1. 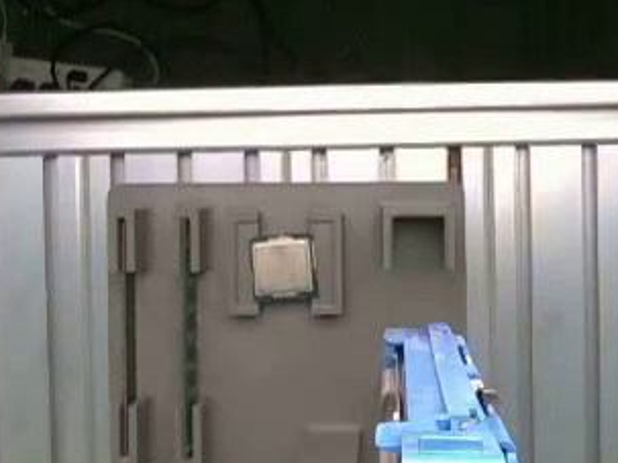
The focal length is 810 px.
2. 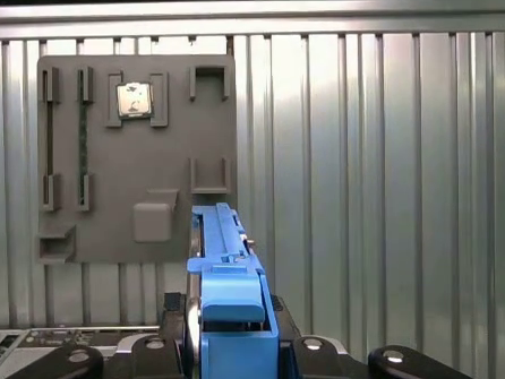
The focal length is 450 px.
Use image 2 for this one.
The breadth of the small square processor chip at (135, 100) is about 0.034 metres.
